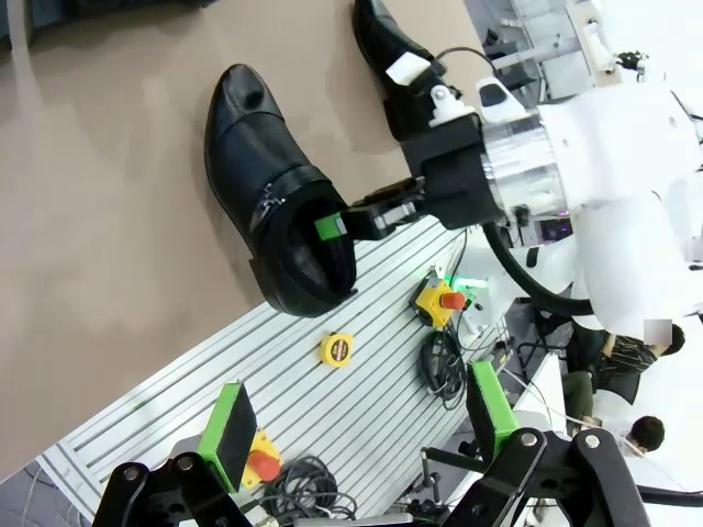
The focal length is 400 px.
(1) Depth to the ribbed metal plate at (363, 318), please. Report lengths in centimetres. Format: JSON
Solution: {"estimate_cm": 75.5}
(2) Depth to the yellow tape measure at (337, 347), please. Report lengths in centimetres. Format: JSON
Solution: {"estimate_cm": 69.0}
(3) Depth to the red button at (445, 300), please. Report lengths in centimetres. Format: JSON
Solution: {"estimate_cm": 80.2}
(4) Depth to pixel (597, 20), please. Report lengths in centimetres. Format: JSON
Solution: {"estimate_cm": 196.4}
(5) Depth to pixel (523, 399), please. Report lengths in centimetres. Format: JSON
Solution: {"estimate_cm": 100.5}
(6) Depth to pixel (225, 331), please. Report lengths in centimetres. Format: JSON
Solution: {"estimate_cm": 57.7}
